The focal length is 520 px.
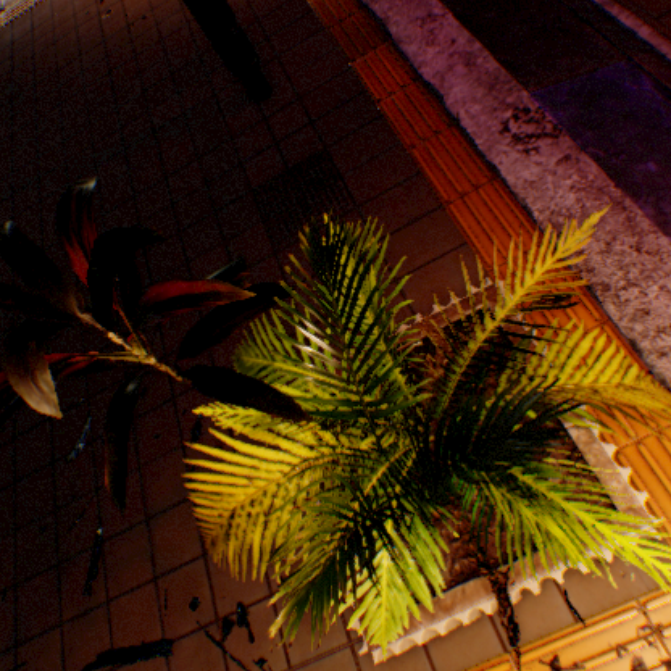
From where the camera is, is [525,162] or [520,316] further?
[525,162]

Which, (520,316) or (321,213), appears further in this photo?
(321,213)

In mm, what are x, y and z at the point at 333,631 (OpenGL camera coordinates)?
(-9, -1243, -2275)

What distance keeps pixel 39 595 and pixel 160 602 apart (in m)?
0.78

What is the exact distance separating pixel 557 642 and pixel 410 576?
949 millimetres

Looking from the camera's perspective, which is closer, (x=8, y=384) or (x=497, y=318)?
(x=8, y=384)

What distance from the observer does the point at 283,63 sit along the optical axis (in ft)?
12.8

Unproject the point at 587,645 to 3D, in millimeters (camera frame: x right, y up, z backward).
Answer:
(917, -1117, -1944)

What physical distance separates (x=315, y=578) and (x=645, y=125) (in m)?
2.83

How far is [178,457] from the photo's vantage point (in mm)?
2874

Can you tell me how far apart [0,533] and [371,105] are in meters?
3.49

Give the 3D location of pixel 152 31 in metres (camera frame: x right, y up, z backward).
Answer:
(-1.76, 2.93, -4.79)

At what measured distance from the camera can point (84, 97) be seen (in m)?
4.74

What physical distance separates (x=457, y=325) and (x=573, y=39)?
7.46 ft

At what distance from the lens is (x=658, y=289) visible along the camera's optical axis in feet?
7.38

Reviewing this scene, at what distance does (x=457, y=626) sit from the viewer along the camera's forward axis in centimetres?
212

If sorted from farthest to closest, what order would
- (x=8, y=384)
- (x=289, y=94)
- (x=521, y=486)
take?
1. (x=289, y=94)
2. (x=521, y=486)
3. (x=8, y=384)

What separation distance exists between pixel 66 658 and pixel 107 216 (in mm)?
2830

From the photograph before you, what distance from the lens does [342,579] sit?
43.5 inches

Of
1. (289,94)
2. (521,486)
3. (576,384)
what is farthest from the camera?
(289,94)

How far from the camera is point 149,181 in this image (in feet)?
12.8

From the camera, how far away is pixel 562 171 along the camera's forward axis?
2.63 metres

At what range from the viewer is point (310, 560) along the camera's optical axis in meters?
1.28
